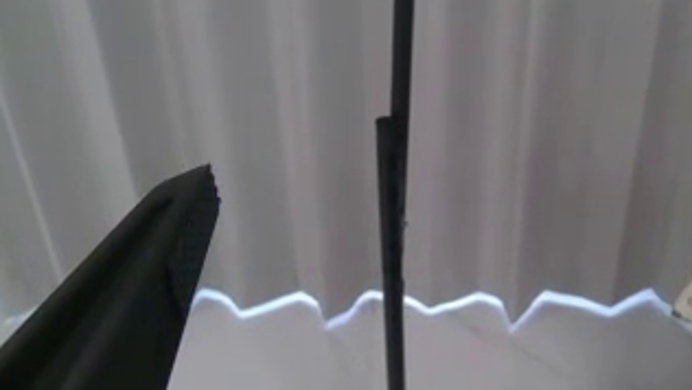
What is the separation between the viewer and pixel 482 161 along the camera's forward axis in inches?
58.21

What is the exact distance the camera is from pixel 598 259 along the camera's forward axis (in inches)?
62.64

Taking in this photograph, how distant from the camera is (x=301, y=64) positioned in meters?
1.393

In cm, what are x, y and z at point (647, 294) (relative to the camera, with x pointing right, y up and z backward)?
(73.6, -24.3, -164.2)

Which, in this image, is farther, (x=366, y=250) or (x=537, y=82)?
(x=366, y=250)

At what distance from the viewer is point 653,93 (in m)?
1.365

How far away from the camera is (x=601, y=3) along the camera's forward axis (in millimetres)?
1286

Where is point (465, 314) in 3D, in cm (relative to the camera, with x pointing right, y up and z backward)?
(28.7, -28.0, -163.8)

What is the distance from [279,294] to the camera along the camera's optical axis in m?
1.707

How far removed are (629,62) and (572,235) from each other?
422mm

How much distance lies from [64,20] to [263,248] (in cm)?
61.3

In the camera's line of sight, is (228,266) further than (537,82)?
Yes

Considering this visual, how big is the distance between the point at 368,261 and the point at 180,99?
21.29 inches

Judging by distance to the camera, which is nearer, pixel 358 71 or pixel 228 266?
pixel 358 71

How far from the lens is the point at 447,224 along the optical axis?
1.566m

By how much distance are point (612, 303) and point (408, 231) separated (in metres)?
0.529

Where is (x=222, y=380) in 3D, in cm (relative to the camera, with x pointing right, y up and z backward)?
(-24.9, -38.8, -151.8)

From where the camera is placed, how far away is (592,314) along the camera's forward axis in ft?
5.277

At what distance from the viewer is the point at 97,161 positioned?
1519mm

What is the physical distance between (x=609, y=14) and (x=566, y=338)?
715mm

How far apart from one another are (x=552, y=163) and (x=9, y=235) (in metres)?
1.175
